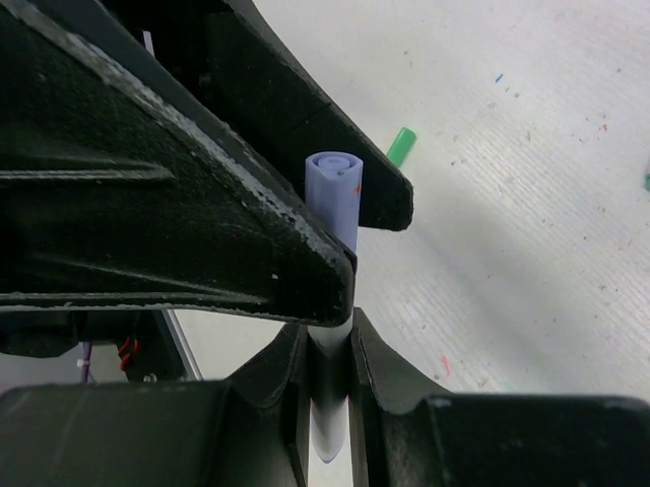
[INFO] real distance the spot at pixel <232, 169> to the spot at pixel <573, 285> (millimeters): 230
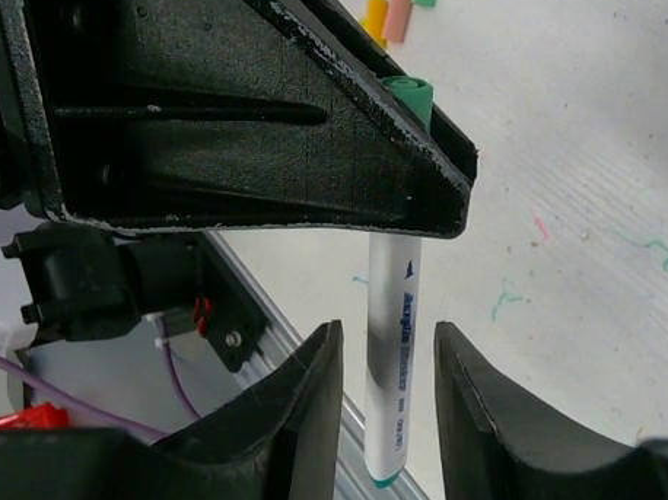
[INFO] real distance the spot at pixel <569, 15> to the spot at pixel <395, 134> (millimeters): 210
